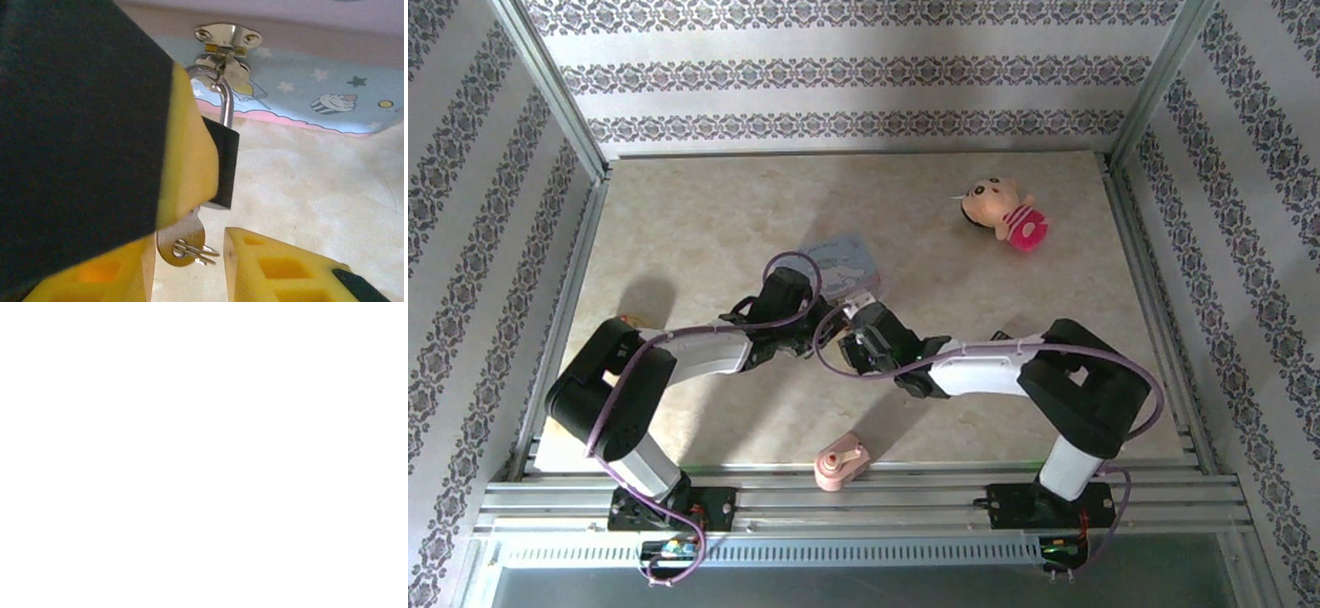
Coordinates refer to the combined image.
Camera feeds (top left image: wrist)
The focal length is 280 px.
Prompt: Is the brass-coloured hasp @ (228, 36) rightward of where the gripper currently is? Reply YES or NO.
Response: YES.

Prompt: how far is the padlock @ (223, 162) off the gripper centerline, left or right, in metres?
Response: Right by 0.011 metres.

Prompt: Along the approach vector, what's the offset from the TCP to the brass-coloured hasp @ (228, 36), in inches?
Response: 1.4 inches.

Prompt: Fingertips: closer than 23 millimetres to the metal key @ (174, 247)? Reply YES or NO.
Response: YES.

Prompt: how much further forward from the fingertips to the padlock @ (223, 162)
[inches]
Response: 0.4 inches.

